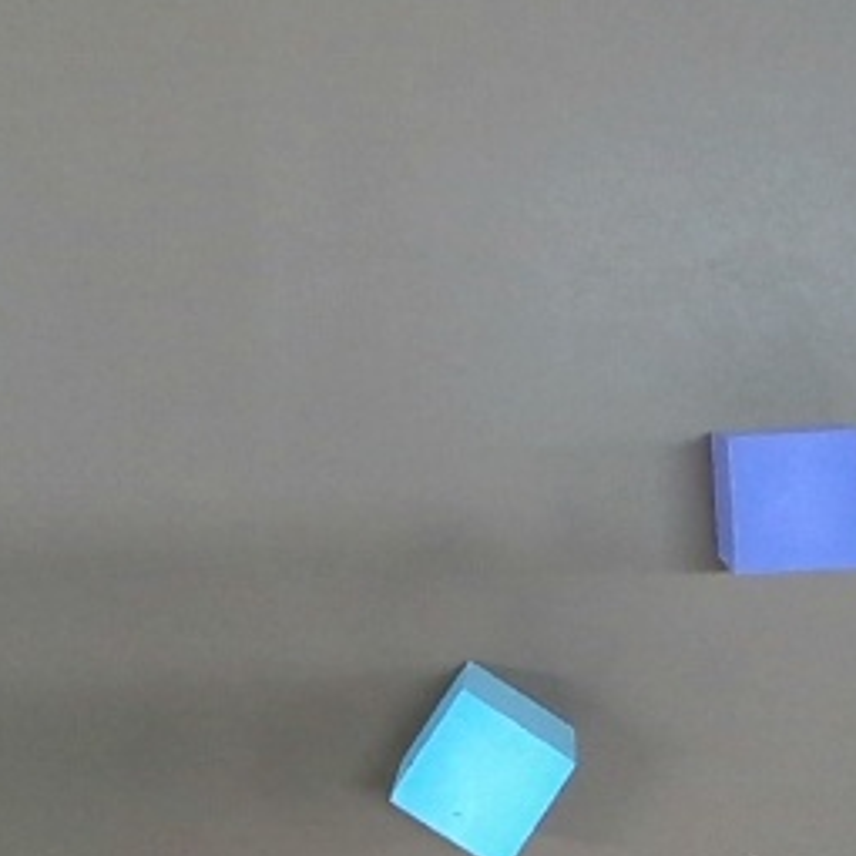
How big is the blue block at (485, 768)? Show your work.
Physical size ≈ 6.9 cm
Edge pixels: (444, 833), (529, 700)
Apparent size = √((529 - 444)² + (833 - 700)²) = 158 px
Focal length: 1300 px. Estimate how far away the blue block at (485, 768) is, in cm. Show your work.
Depth = focal length × physical size / apparent size = 1300 × 6.9 / 158 = 56.8 cm
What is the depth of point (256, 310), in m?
0.610
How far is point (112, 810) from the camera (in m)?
0.624
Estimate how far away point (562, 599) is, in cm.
61.7
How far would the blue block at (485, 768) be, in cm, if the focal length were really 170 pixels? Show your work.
Depth = focal length × physical size / apparent size = 170 × 6.9 / 158 = 7.4 cm
